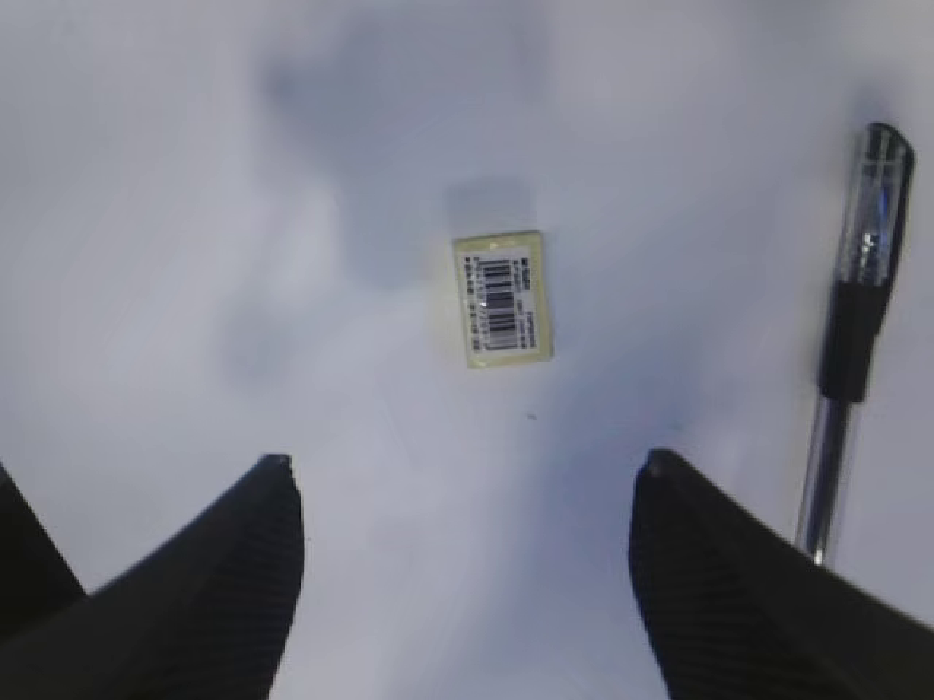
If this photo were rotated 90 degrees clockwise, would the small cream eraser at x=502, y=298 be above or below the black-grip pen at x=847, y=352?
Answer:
above
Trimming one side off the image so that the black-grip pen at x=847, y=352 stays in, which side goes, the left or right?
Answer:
left
